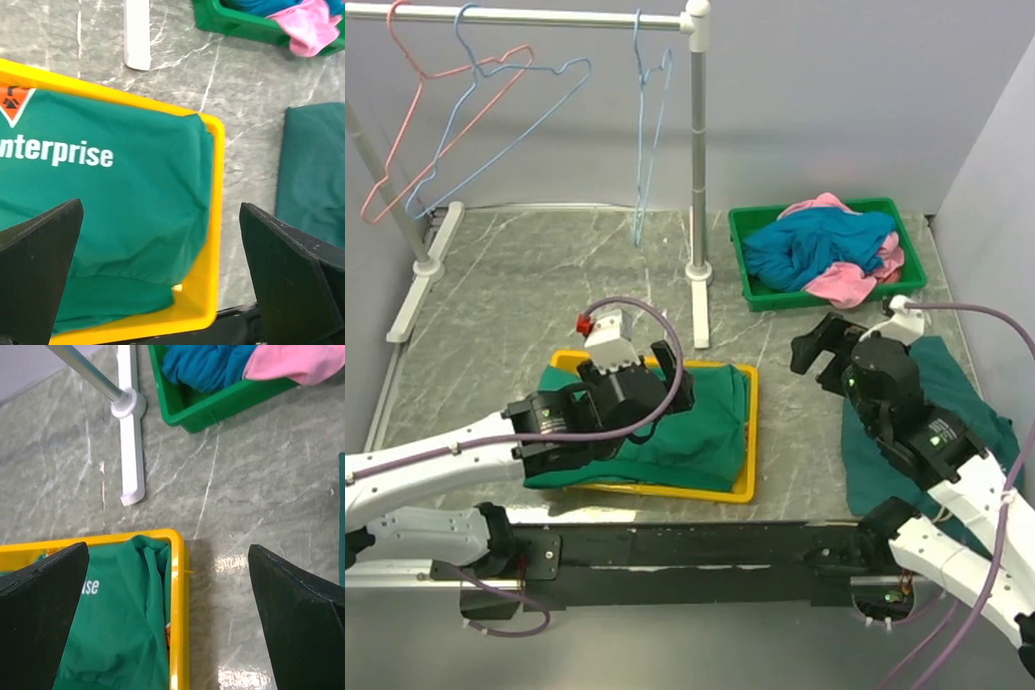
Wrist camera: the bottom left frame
> how far is the tray located at (x=176, y=553) away from the gripper tips
Options: 79.8cm | 30.0cm | 18.4cm | 49.0cm
18.4cm
